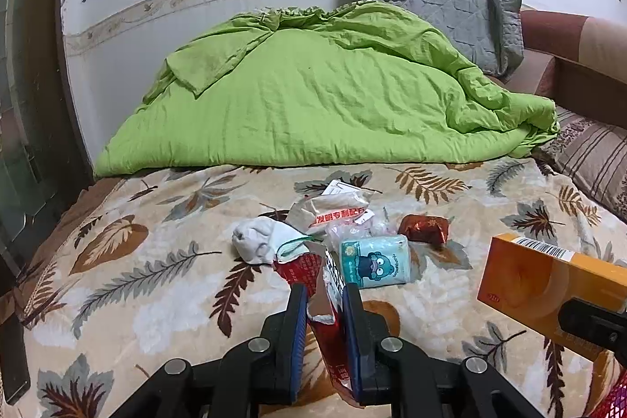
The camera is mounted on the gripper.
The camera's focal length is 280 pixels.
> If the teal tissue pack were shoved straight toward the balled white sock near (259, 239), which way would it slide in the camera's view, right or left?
left
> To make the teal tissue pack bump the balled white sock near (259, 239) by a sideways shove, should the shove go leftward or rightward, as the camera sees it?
leftward
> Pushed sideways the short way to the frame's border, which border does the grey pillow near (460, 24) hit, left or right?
right
